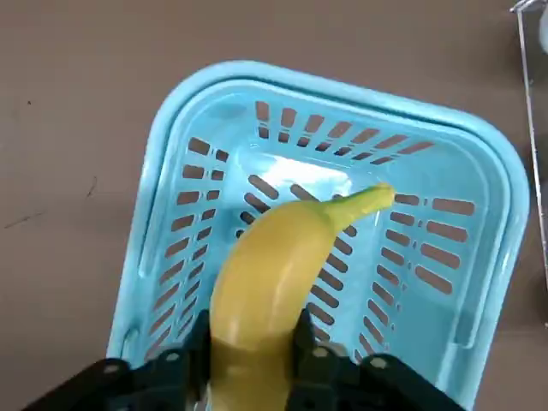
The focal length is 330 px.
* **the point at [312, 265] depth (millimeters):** 140
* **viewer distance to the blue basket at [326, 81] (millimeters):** 164
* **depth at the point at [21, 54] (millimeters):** 312
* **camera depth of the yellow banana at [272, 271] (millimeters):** 133
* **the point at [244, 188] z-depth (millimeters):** 318
